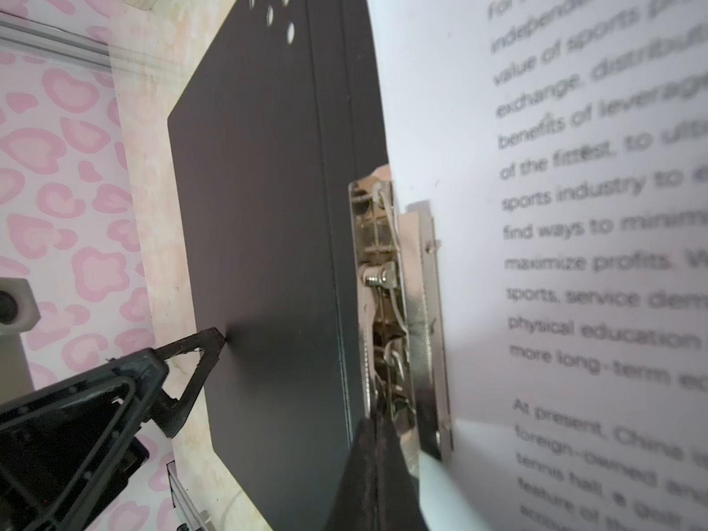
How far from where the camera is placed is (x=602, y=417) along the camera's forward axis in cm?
6.1

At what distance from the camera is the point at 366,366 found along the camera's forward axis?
0.335 ft

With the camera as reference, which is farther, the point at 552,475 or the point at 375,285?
the point at 375,285

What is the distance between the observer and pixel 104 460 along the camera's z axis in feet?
0.468

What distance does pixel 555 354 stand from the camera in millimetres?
67

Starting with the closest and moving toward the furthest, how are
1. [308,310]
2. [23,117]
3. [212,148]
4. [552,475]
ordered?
[552,475] → [308,310] → [212,148] → [23,117]

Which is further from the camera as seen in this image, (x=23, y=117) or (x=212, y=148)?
(x=23, y=117)

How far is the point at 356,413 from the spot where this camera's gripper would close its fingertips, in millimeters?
35

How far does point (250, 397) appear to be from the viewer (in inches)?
8.70

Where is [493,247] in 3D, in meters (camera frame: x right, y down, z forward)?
(0.036, -0.004, 0.075)

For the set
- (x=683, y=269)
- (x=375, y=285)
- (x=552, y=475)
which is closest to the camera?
(x=683, y=269)

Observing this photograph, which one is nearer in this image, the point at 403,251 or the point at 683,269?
the point at 683,269

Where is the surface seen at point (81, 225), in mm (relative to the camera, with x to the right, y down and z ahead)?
(-482, -67, 565)

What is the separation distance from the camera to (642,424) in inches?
2.22

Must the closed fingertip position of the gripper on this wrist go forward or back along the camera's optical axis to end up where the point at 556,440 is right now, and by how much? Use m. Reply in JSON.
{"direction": "back", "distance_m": 0.025}

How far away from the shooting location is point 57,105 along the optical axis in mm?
567

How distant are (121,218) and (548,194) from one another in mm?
726

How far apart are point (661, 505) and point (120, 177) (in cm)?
77.9

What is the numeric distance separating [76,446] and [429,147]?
0.675 feet

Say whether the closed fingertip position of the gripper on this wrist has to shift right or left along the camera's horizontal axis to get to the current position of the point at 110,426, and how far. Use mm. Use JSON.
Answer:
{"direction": "left", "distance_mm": 118}

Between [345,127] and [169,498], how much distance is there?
2.454 feet

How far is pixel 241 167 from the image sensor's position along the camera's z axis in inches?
7.35

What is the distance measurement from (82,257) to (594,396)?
0.728m

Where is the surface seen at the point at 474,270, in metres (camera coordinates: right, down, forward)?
(0.033, 0.001, 0.079)

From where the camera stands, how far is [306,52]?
0.125 metres

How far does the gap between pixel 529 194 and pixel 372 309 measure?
5.7 cm

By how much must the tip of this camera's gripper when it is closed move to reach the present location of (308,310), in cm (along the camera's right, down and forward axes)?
(-2.8, -3.0, 5.4)
